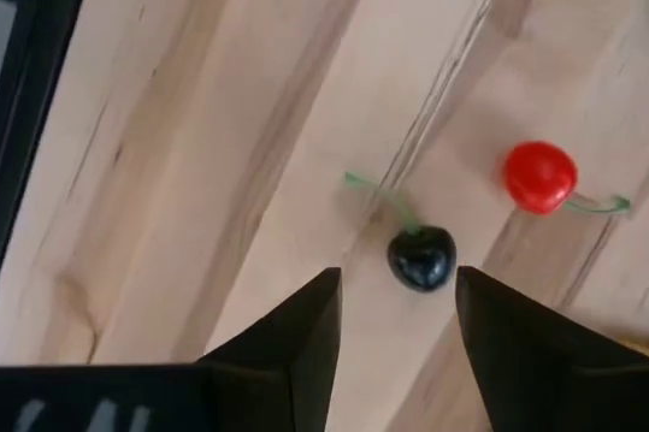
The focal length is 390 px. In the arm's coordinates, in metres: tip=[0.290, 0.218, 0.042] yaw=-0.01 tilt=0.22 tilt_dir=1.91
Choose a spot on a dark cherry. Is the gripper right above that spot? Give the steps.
Dark cherry: at (423, 259)
Where the gripper would land: (403, 253)
Gap right in the image ≈ 0.007 m
Gap up in the image ≈ -0.001 m
Image right, in the arm's axes = (cos(yaw), sin(yaw)) = (cos(-0.01), sin(-0.01)) = (1.000, -0.010)
Image up, in the arm's axes = (-sin(yaw), cos(yaw)) = (0.010, 1.000)
Move = gap right · image right + gap up · image up = 0.007 · (1.000, -0.010) + (-0.001) · (0.010, 1.000) = (0.007, -0.001) m
New position = tip + move = (0.290, 0.218) + (0.007, -0.001) = (0.297, 0.217) m
Length of the move = √(0.007² + (-0.001)²) = 0.007 m
Lined up (within 0.02 m)? 0.007 < 0.02, so yes
